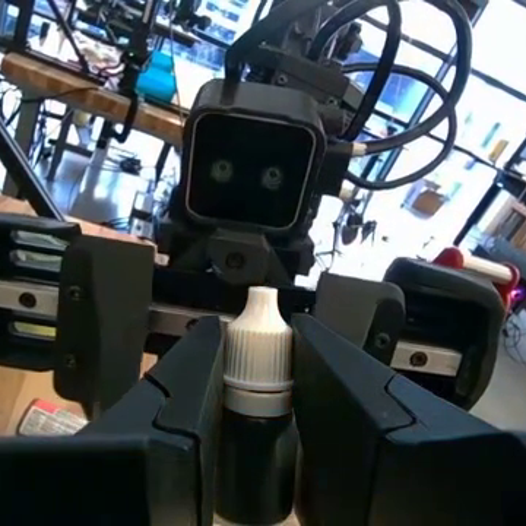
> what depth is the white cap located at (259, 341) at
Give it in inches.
The depth is 3.7 in.
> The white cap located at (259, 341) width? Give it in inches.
About 0.5 in, judging by the image.
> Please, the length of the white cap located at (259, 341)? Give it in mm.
Roughly 21 mm at its longest.
